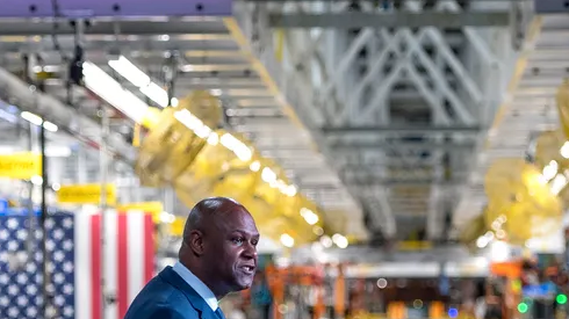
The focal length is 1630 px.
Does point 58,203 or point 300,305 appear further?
point 300,305

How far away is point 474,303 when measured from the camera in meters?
45.0

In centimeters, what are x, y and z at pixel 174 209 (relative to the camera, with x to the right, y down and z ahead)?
(-274, 125, 4076)

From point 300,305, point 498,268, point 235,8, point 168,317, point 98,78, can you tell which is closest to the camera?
point 168,317

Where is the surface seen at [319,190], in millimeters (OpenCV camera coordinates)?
(741, 658, 34328)

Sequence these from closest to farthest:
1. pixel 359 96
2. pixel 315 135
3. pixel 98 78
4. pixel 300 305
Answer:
pixel 98 78
pixel 315 135
pixel 359 96
pixel 300 305

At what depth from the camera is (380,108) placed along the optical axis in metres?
28.3

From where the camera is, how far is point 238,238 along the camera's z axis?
4176 millimetres

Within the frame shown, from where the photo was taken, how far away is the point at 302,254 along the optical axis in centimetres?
3868

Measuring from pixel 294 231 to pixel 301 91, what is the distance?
7.14 m

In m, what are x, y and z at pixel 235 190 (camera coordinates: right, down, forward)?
(-0.51, 0.32, 16.81)

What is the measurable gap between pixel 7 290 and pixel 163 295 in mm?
9906

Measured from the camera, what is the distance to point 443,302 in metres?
46.6

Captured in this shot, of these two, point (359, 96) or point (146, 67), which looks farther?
point (359, 96)

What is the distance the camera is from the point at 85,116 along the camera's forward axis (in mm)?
17422

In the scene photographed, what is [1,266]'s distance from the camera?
13773mm

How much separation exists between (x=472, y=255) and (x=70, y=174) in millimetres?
10177

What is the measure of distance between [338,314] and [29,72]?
95.6 feet

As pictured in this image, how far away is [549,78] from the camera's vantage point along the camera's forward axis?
14554 mm

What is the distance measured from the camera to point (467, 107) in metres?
28.7

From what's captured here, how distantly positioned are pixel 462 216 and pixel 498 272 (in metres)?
3.65

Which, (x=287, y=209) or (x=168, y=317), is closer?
(x=168, y=317)

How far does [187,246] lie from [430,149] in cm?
2196
